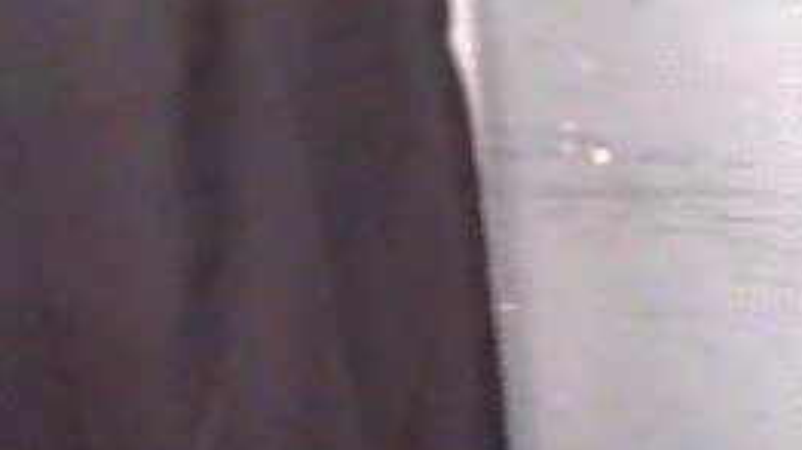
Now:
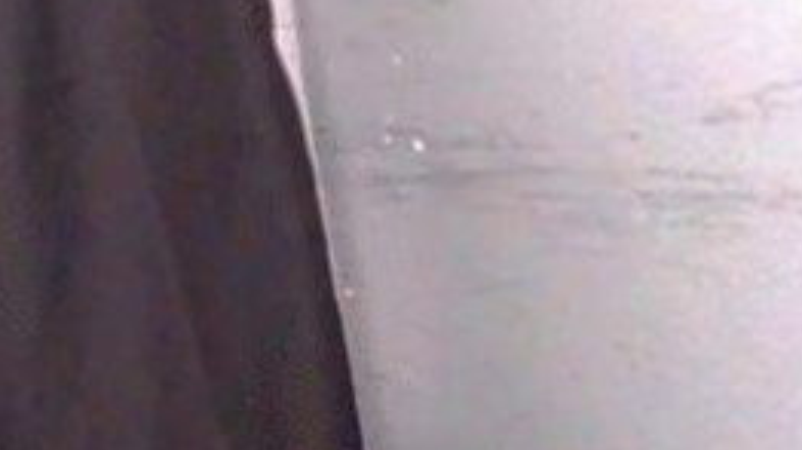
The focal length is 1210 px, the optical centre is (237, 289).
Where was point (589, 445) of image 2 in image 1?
out of view
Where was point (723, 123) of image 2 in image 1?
out of view
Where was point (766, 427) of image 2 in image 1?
out of view
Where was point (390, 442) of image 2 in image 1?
out of view
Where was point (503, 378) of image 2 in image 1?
[676, 412]
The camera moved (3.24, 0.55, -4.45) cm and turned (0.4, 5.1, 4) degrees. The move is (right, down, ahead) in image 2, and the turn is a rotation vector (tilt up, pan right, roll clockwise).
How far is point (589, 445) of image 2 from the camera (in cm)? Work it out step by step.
Match in image 1: out of view, so can't triangulate
Depth ≈ 81.6 cm
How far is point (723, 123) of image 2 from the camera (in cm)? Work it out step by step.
Match in image 1: out of view, so can't triangulate
Depth ≈ 68.2 cm
